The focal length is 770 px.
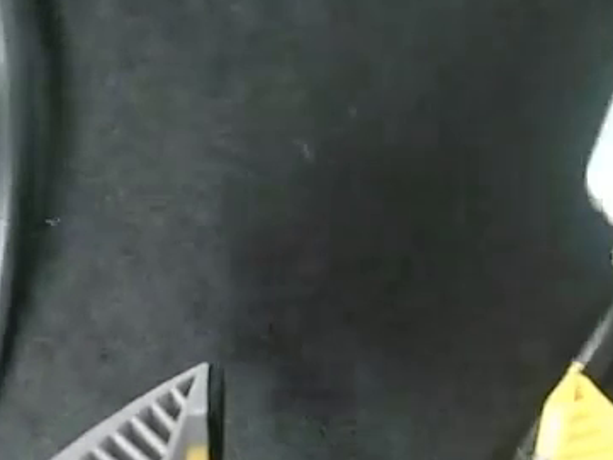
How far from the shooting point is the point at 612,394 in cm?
12.8

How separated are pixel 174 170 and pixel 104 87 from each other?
0.73 inches

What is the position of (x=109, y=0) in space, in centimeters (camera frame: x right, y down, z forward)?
(-3.3, -3.8, 13.0)

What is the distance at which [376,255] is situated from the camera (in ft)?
0.42

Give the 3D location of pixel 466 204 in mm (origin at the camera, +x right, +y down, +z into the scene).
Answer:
(26, -4, 127)

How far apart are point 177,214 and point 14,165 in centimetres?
3.0

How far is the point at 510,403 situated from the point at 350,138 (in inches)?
2.01

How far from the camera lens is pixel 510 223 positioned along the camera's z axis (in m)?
0.13

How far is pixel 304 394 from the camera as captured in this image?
133mm

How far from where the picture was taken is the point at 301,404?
0.437ft

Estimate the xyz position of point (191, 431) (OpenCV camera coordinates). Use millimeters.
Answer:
(-16, 28, 106)

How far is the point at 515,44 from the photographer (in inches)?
4.88

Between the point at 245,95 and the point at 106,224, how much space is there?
3.3 centimetres

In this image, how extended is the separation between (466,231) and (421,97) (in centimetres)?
2.3

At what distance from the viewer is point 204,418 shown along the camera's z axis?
10.7 centimetres

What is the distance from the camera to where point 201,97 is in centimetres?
13.0

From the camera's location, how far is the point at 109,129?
0.433 feet
